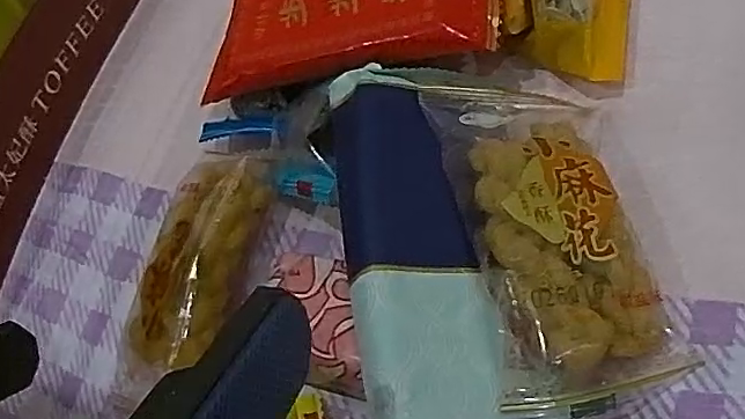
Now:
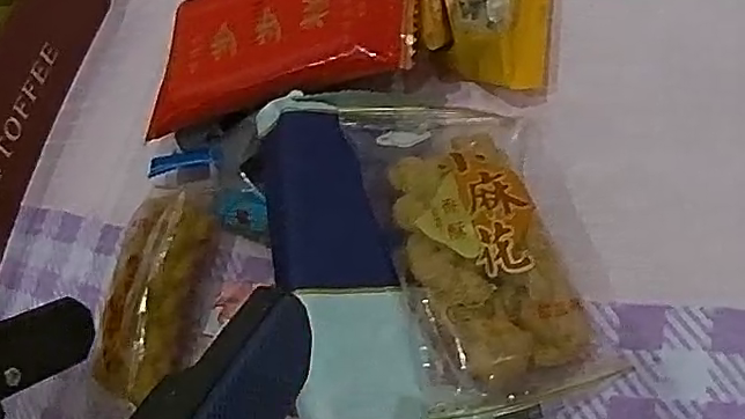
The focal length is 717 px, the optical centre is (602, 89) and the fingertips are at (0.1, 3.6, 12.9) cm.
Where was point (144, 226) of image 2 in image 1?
[195, 191]
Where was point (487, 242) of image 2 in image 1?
[572, 228]
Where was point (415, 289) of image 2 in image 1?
[497, 272]
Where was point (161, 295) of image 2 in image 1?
[212, 263]
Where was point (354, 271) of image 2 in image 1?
[430, 250]
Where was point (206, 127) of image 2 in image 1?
[268, 96]
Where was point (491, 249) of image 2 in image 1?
[576, 235]
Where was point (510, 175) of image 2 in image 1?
[595, 163]
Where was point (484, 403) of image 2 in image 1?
[561, 390]
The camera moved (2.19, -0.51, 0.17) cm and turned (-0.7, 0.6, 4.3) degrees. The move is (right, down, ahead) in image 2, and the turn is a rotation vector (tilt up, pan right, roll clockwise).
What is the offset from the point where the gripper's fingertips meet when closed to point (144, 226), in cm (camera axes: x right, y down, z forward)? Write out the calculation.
Match in image 1: (195, 191)
Lens distortion: too large to triangulate
Depth ~ 20.2 cm
Right of the camera ~ -15.4 cm
Down from the camera ~ 4.6 cm
From the fingertips = (right, down, depth) - fingertips = (-15.4, 4.6, 20.2) - (0.1, 3.6, 12.9) = (-15.5, 1.0, 7.3) cm
Would closing now pinch that exact spot? no
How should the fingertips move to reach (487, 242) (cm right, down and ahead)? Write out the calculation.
Match in image 1: (572, 228)
Lens distortion: small
Corrected for the turn = (572, 228) rotated by (0.7, -0.6, -4.3) degrees = (575, 221)
Parallax in x = 575 - 487 = 88 px
Pixels from centre = 575 - 602 = -27 px
Depth = (focal length * move right - pixels from centre * move ahead) / parallax = (717 * 2.19 - (-27) * 0.17) / 88 = (1570.23 - (-4.59)) / 88 = 1574.82 / 88 = 17.9 cm
Right of the camera = (x - centre x) * depth / focal length = (487 - 602) * 17.9 / 717 = -2.9 cm
Down from the camera = (y - centre y) * depth / focal length = (242 - 89) * 17.9 / 717 = 3.8 cm
From the fingertips = (right, down, depth) - fingertips = (-2.9, 3.8, 17.9) - (0.1, 3.6, 12.9) = (-3.0, 0.2, 5.0) cm
Would closing now pinch that exact spot? no
